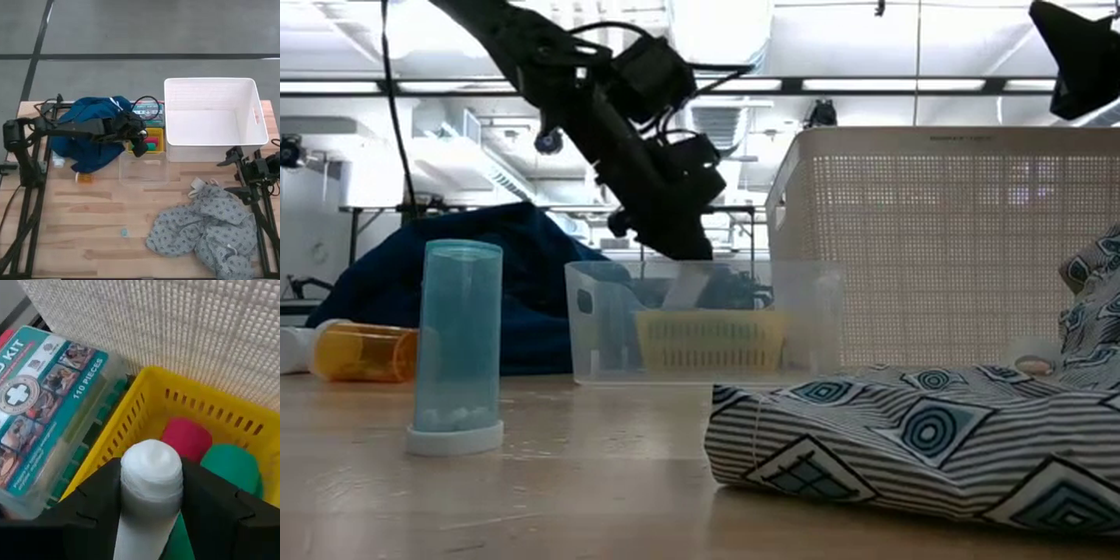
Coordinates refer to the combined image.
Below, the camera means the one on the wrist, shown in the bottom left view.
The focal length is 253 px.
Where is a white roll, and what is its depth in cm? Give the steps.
Pixel: (147, 474)
Edges: (121, 498), (180, 503)
Apparent size = √((180 − 121)² + (503 − 498)²) = 59 px
Real size ≈ 2.1 cm
Depth = focal length × real size ÷ apparent size = 253 × 2.1 ÷ 59 = 9.0 cm
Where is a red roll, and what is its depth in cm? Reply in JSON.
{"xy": [188, 435], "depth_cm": 18.3}
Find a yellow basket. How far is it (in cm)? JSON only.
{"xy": [230, 416], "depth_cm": 18.9}
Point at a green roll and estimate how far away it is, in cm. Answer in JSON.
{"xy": [230, 463], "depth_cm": 14.9}
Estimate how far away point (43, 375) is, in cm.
20.8
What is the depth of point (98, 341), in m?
0.22
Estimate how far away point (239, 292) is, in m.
0.12
